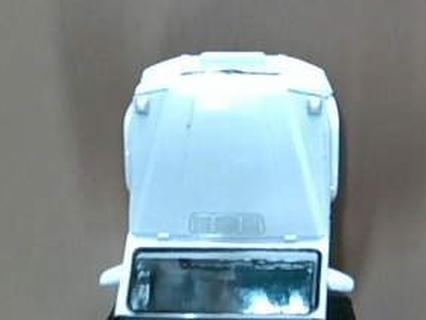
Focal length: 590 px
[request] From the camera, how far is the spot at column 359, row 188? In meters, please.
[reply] Around 0.163 metres
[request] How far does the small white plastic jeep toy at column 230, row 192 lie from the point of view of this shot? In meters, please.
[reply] Around 0.130 metres
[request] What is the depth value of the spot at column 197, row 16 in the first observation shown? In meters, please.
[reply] Around 0.157 metres
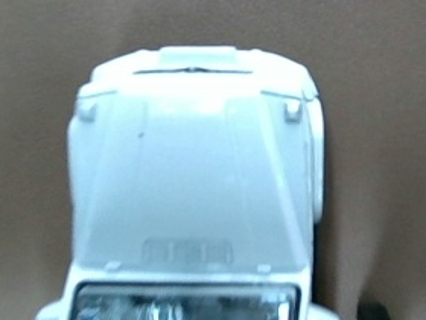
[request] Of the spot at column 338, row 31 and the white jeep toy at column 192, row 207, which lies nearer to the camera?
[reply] The white jeep toy at column 192, row 207
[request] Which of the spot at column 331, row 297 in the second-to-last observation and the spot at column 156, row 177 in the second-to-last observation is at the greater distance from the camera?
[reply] The spot at column 331, row 297 in the second-to-last observation
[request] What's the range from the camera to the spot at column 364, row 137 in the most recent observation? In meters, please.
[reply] Around 0.139 metres
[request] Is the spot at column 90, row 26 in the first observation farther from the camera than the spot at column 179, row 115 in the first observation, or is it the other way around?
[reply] The spot at column 90, row 26 in the first observation
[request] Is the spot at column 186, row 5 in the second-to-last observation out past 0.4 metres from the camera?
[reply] No
